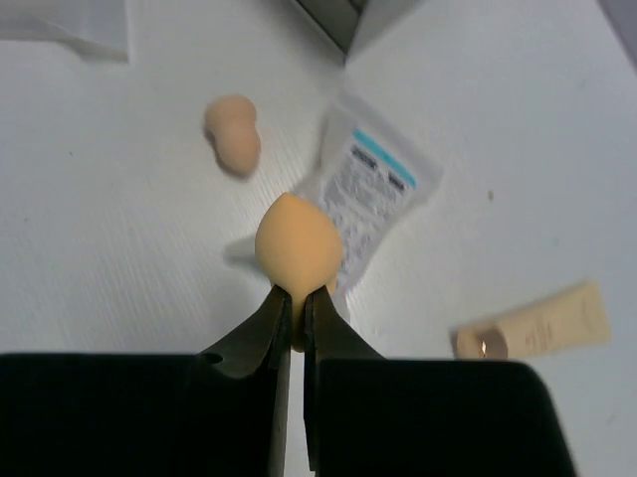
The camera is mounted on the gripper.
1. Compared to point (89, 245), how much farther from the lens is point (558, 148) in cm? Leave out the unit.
8.3
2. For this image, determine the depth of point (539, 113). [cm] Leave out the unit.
36.5
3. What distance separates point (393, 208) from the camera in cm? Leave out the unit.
27.8
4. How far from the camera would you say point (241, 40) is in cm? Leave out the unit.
32.6
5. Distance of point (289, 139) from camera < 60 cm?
yes
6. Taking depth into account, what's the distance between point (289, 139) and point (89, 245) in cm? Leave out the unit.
17.1
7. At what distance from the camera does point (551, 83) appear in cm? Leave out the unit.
37.3
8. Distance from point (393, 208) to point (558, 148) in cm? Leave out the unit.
20.3
